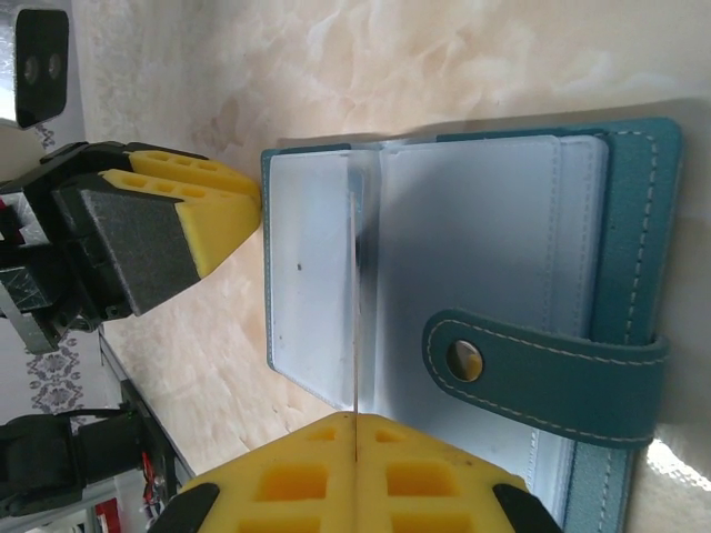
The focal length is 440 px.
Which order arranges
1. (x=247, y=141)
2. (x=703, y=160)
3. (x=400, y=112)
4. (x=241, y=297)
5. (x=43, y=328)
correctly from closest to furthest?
1. (x=703, y=160)
2. (x=400, y=112)
3. (x=43, y=328)
4. (x=247, y=141)
5. (x=241, y=297)

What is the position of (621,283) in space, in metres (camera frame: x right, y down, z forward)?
(0.055, 0.003, 0.089)

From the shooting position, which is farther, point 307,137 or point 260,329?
point 260,329

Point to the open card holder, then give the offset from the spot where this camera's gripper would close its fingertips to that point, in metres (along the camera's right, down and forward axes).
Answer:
[633, 200], offset (0.055, -0.049, -0.007)

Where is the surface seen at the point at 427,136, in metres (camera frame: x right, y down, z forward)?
(0.021, -0.041, 0.131)

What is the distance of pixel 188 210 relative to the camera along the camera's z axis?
17.3 centimetres

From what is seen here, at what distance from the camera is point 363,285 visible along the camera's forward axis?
150 mm

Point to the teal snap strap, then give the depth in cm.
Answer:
[533, 366], 9.5 cm

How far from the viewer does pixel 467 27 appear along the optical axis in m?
0.117

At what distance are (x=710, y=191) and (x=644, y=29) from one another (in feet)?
0.114

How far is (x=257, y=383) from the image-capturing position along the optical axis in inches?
9.85

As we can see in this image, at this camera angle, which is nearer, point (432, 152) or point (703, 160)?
point (703, 160)

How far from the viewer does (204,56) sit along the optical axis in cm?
25.8

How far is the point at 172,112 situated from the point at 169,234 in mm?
180

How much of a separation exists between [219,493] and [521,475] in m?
0.084

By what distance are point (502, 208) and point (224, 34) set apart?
200mm

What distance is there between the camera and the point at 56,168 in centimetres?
17.9

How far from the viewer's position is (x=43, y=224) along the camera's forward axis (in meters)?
0.166

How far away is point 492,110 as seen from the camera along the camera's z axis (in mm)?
114
